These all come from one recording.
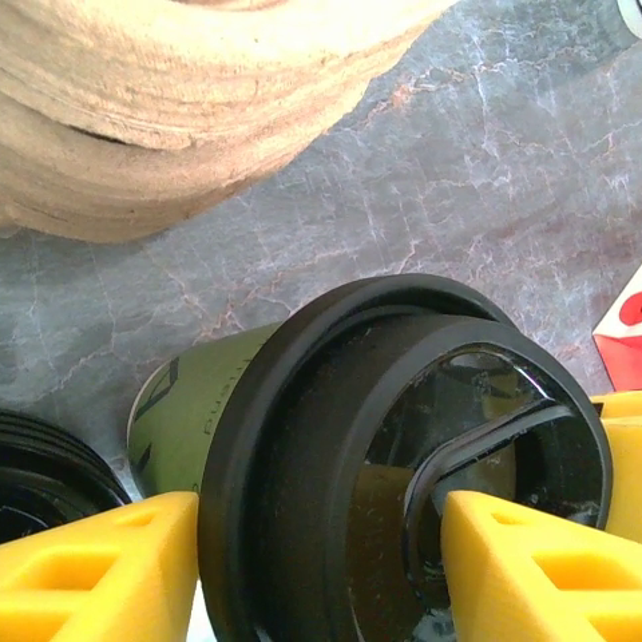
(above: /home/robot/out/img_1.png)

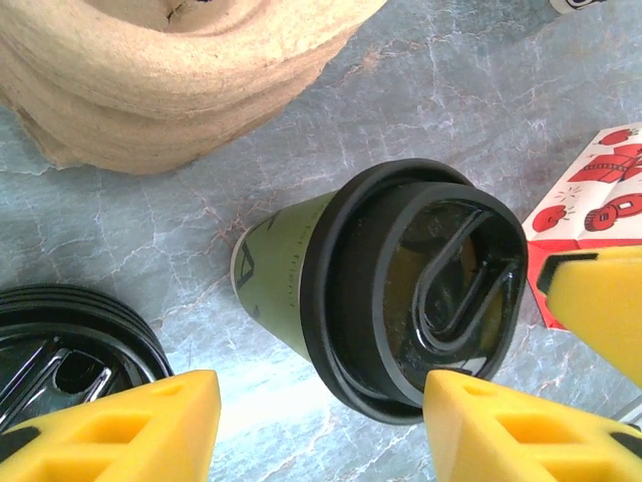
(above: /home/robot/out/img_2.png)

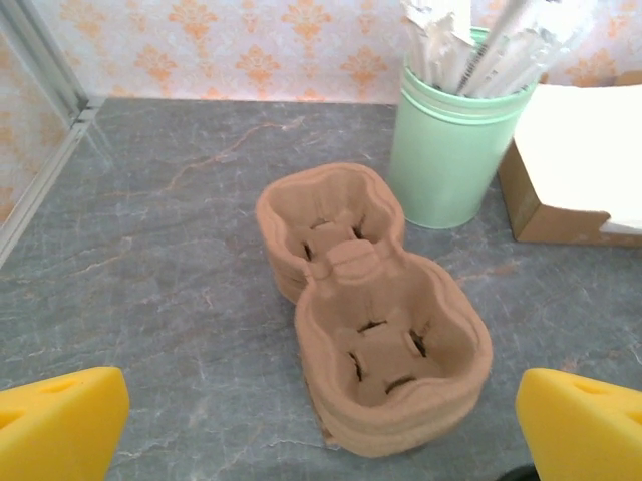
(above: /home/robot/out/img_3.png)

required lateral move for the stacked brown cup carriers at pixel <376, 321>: Right.
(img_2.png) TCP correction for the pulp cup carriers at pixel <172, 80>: 3.0 centimeters to the left and 6.7 centimeters up.
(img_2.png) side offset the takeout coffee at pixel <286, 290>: 1.2 centimeters to the left.
